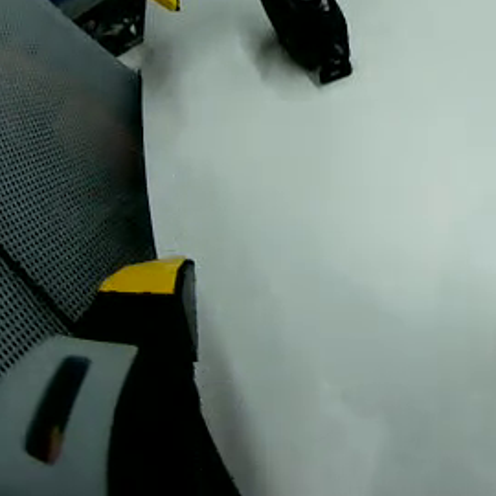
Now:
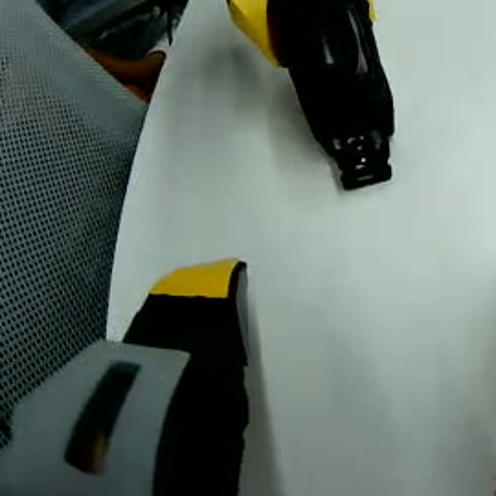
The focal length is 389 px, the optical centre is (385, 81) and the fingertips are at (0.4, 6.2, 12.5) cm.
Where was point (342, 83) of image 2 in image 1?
[313, 15]
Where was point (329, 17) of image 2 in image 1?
out of view
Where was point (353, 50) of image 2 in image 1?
out of view
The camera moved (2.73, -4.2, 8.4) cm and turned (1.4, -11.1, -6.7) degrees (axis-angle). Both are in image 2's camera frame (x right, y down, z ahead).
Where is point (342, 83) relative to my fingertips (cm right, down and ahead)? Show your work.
In image 1: (313, 15)
Lens distortion: small
Corrected for the turn = (313, 15) rotated by (-1.4, 11.1, 6.7) degrees = (397, 22)
Disparity in y = 22 − 83 = -61 px
Pixels from centre = 22 − 81 = -59 px
Depth = (focal length × move down − pixels from centre × move ahead) / disparity = (389 × (-4.2) − (-59) × 8.4) / (-61) = (-1633.8 − (-495.6)) / (-61) = -1138.2 / (-61) = 18.7 cm
Right of the camera = (x − centre x) × depth / focal length = (342 − 385) × 18.7 / 389 = -2.1 cm
Down from the camera = (y − centre y) × depth / focal length = (83 − 81) × 18.7 / 389 = 0.1 cm
Offset = (right, down, depth) − fingertips = (-2.1, 0.1, 18.7) − (0.4, 6.2, 12.5) = (-2.5, -6.1, 6.2) cm
Between the fingers? no
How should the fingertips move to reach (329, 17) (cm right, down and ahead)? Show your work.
In image 1: out of view, so can't triangulate
Estimated depth ≈ 17.6 cm
Right of the camera = (x − centre x) × depth / focal length = (329 − 385) × 17.6 / 389 = -2.5 cm
Down from the camera = (y − centre y) × depth / focal length = (17 − 81) × 17.6 / 389 = -2.9 cm
Offset = (right, down, depth) − fingertips = (-2.5, -2.9, 17.6) − (0.4, 6.2, 12.5) = (-2.9, -9.1, 5.1) cm
Between the fingers? no
